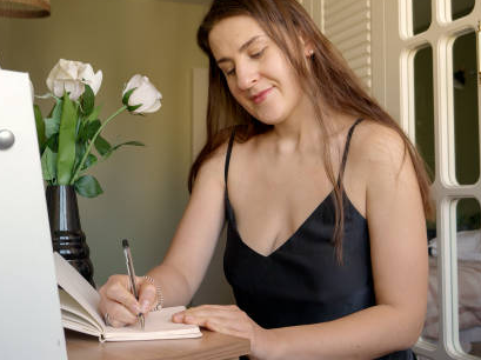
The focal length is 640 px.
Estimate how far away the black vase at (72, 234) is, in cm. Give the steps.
Endpoints: (68, 185), (91, 284)
Real span ≈ 19.2 cm
Span in the image = sqrt((91 - 68)^2 + (284 - 185)^2) = 102 px
Depth = focal length * real span / span in the image = 640 * 19.2 / 102 = 120.5 cm
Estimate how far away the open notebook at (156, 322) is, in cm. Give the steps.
Endpoints: (55, 273), (201, 335)
Real span ≈ 17.8 cm
Span in the image = sqrt((201 - 55)^2 + (335 - 273)^2) = 159 px
Depth = focal length * real span / span in the image = 640 * 17.8 / 159 = 71.6 cm
